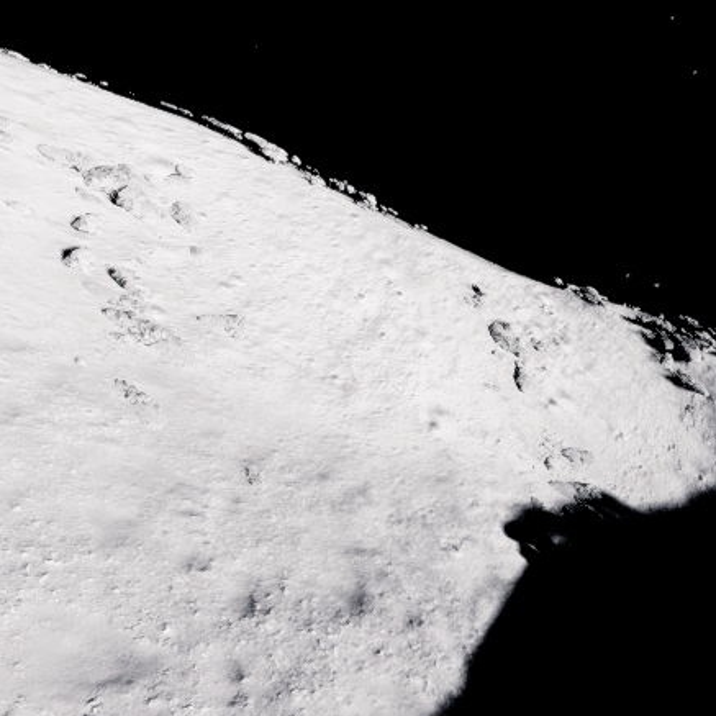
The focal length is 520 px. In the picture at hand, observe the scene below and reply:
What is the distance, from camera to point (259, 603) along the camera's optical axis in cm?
863

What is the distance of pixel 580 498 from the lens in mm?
19048

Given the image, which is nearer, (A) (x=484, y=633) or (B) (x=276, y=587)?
(B) (x=276, y=587)

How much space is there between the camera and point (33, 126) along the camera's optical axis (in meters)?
20.6

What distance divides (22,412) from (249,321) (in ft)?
31.3

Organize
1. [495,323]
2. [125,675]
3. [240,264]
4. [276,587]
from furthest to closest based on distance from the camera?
1. [495,323]
2. [240,264]
3. [276,587]
4. [125,675]

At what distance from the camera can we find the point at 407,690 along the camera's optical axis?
8091mm

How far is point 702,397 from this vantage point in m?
29.4

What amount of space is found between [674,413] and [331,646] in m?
26.5

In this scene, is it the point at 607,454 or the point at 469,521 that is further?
the point at 607,454

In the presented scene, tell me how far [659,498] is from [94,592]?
21.1 metres

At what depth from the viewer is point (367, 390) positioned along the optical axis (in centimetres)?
1975

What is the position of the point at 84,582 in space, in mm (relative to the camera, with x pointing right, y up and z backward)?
(-3493, -2899, -7384)

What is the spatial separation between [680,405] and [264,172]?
89.7ft

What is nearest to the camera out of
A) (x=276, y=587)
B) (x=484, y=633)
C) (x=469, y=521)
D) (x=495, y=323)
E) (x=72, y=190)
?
(x=276, y=587)

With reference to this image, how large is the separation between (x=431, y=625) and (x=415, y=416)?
33.3 ft

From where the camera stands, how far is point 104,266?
16.7 m

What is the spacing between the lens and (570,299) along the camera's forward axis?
123 feet

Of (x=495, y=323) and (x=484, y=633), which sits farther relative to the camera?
(x=495, y=323)

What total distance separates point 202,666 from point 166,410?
661 cm

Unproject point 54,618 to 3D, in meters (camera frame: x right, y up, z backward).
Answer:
(-3.45, -3.00, -6.64)

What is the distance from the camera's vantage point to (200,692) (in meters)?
6.58

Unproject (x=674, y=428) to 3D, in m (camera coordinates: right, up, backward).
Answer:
(17.02, -3.80, -26.50)
